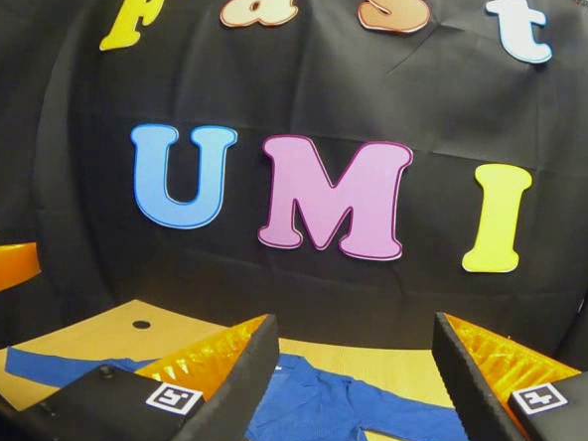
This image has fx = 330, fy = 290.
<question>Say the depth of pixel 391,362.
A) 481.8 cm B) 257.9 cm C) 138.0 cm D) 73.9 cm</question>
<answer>D</answer>
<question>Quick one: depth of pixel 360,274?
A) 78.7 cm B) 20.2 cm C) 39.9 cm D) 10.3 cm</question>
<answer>A</answer>
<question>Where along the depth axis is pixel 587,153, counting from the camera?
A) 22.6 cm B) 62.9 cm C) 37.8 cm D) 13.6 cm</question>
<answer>B</answer>
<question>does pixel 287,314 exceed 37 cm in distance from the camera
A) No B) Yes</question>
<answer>B</answer>
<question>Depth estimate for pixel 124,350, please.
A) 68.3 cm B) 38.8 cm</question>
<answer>A</answer>
